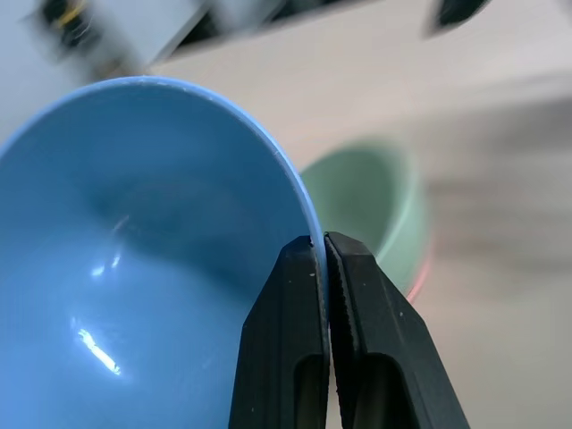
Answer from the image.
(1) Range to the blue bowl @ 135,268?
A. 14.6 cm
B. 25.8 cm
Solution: A. 14.6 cm
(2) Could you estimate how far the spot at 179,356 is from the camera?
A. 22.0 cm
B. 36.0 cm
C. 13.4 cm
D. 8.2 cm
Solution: C. 13.4 cm
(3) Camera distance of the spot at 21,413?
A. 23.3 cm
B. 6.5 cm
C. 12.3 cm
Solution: C. 12.3 cm
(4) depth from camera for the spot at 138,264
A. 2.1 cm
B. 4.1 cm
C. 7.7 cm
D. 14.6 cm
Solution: D. 14.6 cm
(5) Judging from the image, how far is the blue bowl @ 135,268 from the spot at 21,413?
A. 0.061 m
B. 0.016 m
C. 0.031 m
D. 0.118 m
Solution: A. 0.061 m
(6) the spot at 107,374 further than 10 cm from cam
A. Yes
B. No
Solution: A. Yes
